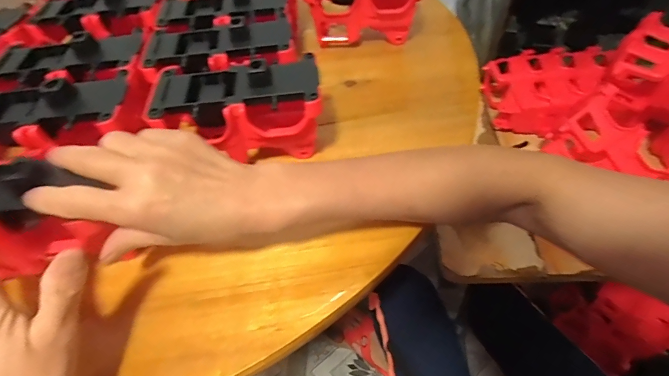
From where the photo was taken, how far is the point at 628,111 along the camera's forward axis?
1.861 ft

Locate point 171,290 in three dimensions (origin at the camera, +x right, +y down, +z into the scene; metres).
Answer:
(-0.134, 0.084, 0.300)

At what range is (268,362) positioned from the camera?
0.872ft

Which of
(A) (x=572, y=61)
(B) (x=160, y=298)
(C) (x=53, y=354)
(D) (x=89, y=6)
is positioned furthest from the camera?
(A) (x=572, y=61)

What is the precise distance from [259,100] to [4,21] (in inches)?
14.53

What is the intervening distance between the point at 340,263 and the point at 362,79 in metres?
0.266

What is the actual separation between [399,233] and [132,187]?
208 millimetres

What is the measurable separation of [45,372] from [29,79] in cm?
29.6

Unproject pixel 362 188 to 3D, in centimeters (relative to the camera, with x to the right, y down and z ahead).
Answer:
(2.0, 0.0, 26.2)

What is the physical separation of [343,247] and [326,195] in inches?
3.11

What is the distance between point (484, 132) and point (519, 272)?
26.7cm

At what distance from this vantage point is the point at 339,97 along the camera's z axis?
0.452 meters

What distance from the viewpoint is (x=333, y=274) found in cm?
30.3

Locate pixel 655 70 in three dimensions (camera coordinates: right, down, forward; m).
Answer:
(0.436, -0.160, 0.495)

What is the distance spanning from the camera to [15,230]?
25.3cm

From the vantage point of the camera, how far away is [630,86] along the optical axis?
55.3 cm

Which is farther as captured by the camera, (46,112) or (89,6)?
(89,6)

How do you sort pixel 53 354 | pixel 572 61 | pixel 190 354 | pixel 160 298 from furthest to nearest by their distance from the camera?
pixel 572 61, pixel 160 298, pixel 190 354, pixel 53 354

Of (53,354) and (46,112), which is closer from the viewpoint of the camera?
(53,354)

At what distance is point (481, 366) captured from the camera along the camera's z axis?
2.924 ft

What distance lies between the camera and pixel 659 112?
1.795 feet

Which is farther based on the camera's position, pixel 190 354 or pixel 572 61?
pixel 572 61

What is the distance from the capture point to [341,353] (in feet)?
3.068
